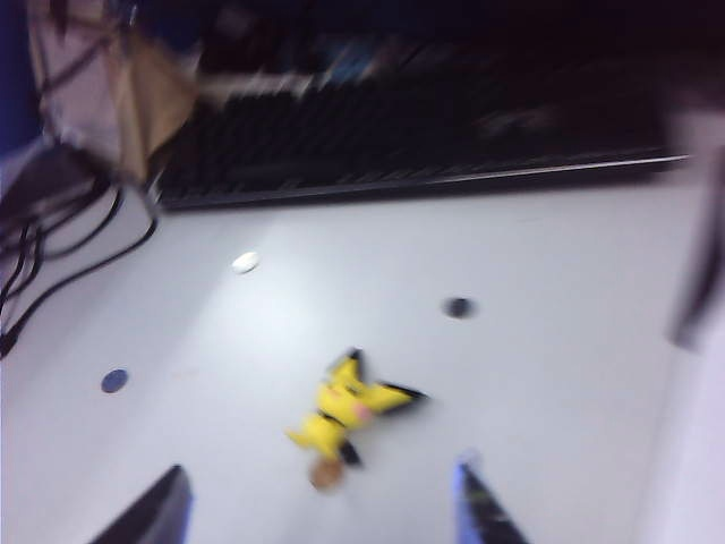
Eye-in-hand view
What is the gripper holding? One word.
Nothing

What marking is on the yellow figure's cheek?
It has a pink spot on its cheek.

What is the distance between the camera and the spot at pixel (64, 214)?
52.1 centimetres

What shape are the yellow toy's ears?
The ears are pointed and roughly triangular.

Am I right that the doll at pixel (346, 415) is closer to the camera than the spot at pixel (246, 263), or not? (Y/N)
Y

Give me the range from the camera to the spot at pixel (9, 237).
49.3 centimetres

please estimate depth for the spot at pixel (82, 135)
53.9 centimetres

